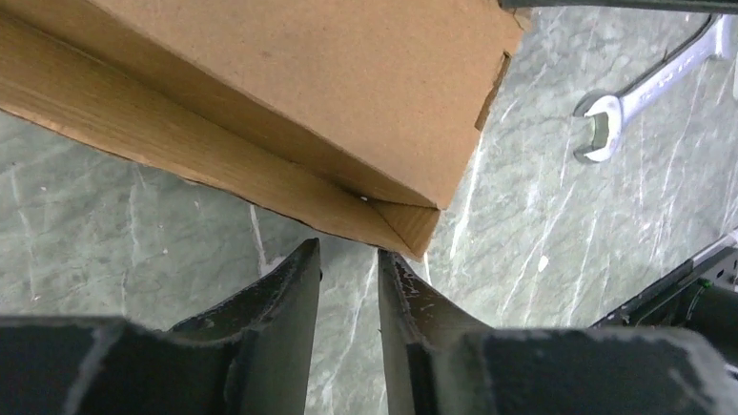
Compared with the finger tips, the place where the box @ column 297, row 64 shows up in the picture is higher.
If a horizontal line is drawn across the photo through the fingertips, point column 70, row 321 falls below it.
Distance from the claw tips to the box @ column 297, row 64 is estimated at 6.9 cm.
